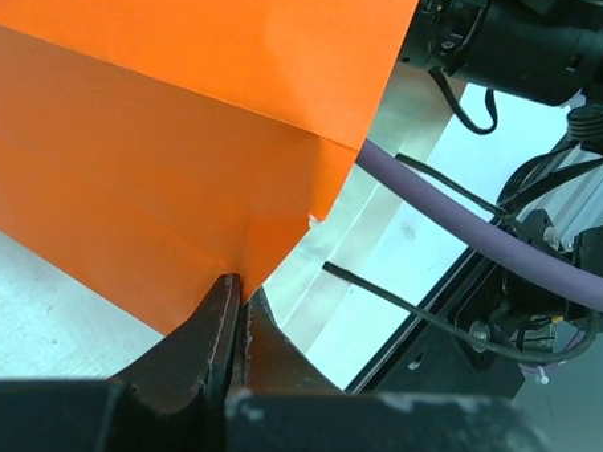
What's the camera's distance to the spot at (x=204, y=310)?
11 cm, roughly.
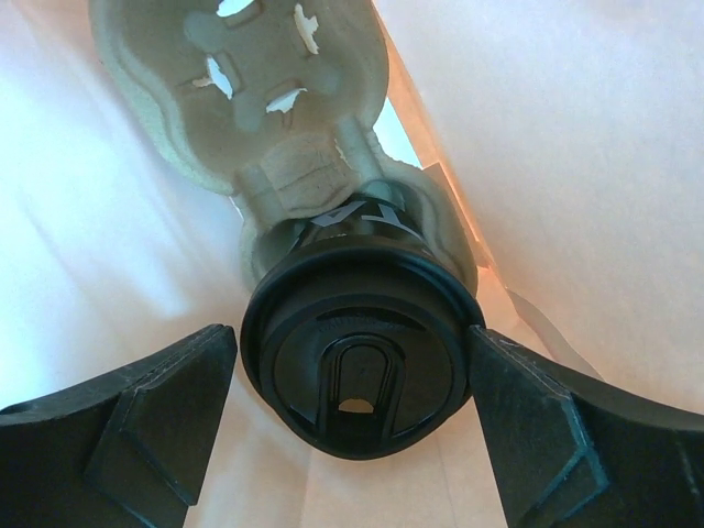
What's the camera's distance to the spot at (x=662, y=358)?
15 cm, roughly.
